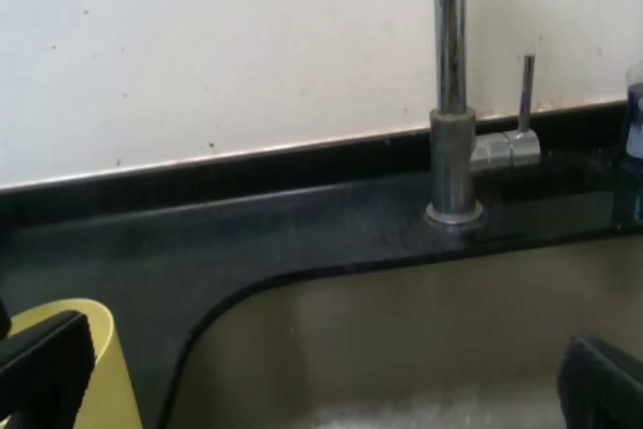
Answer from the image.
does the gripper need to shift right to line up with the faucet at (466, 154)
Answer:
yep
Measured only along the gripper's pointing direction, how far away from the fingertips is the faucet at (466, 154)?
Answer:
roughly 0.30 metres
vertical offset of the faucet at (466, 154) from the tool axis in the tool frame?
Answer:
0.10 metres down
